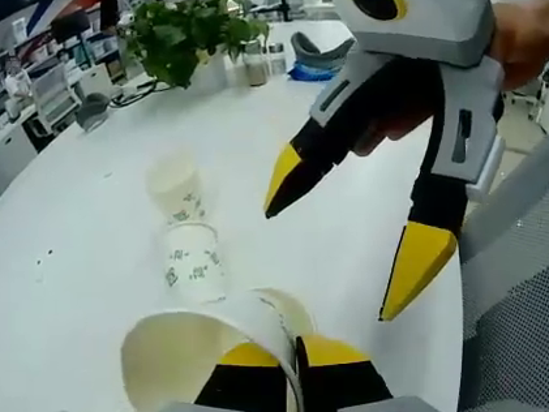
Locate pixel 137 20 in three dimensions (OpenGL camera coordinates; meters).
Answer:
(-0.357, 0.473, -0.522)

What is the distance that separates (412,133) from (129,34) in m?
0.71

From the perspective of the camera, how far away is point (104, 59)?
3.58 meters

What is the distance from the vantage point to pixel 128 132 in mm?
624

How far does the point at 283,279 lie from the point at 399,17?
0.25 m

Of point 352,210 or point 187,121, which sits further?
point 187,121

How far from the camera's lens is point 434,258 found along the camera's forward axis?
97mm

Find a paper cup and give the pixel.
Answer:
(206, 361)

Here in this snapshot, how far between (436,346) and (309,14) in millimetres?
3564

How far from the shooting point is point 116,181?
1.532 feet

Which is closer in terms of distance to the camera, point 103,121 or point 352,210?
point 352,210

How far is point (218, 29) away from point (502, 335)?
78.5cm

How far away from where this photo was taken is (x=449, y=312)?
0.725 feet

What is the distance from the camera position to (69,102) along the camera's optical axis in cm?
211.1

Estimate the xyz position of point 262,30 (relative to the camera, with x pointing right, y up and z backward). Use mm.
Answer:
(-38, 487, -655)

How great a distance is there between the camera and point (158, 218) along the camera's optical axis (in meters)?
0.38

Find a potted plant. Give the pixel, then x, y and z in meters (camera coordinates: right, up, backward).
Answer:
[184,35], at (-0.213, 0.392, -0.526)

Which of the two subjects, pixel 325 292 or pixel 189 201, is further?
pixel 189 201

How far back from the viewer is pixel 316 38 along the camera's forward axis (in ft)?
3.51
